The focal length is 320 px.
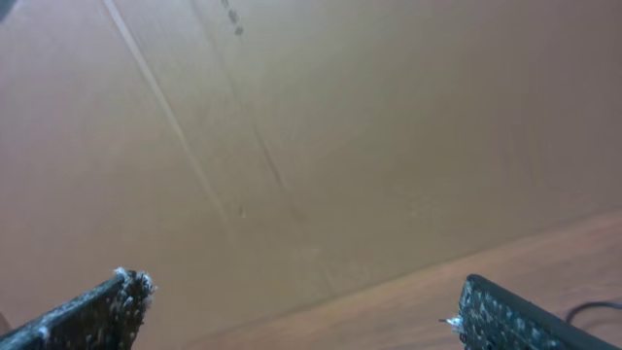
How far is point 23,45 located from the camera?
59.3cm

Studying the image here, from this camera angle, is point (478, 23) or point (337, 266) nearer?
point (478, 23)

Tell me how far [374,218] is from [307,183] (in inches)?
5.34

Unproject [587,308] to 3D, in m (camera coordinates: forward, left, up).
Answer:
(0.362, -0.323, -0.157)

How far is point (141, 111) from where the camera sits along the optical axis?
0.588 meters

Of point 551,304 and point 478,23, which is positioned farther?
point 478,23

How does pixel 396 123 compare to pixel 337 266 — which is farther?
pixel 337 266

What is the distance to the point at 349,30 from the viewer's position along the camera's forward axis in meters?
0.495

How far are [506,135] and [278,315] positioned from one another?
1.770 ft

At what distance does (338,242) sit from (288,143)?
0.677 ft

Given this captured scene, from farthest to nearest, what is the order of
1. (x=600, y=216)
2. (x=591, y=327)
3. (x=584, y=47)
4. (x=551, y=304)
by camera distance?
(x=600, y=216) → (x=584, y=47) → (x=551, y=304) → (x=591, y=327)

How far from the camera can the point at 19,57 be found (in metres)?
0.601

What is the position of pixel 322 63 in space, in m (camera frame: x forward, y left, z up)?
(0.514, -0.023, 0.179)

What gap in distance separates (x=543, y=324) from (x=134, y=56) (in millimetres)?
662

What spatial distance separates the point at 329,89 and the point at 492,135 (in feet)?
0.884

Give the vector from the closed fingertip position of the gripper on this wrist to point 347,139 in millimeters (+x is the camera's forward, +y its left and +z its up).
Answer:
(445, -67, 92)

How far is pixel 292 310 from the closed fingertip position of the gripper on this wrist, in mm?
602

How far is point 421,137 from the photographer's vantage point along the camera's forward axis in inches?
20.38

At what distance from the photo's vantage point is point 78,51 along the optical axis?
22.74 inches

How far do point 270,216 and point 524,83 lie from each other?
0.471 meters

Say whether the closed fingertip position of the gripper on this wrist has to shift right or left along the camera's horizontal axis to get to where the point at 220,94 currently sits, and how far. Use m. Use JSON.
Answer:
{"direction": "left", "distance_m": 0.156}

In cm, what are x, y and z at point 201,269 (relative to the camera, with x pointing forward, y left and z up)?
(65.5, 22.2, -20.1)

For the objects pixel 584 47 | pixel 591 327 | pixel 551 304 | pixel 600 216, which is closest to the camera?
pixel 591 327

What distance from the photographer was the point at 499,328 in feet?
0.252

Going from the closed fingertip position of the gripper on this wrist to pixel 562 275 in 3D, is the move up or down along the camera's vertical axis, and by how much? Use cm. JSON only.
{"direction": "down", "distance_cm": 10.2}

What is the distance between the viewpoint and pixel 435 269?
0.553 m

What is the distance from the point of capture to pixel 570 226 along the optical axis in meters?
0.493
